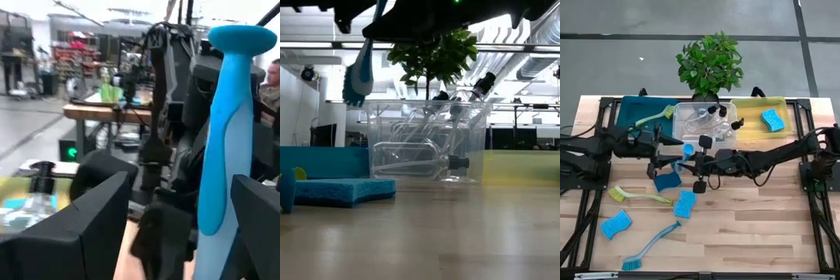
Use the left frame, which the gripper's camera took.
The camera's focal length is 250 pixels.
Operator: Compute the x-y correction (gripper frame, no approach) needed to point the gripper at the blue dish brush @ [228, 132]. Write numbers in words.
Robot: twenty-one millimetres to the right, eighteen millimetres up
Operator: Determine the axial distance between the fingertips and the blue dish brush @ [228, 132]. Write numbers in words.
Robot: twenty millimetres
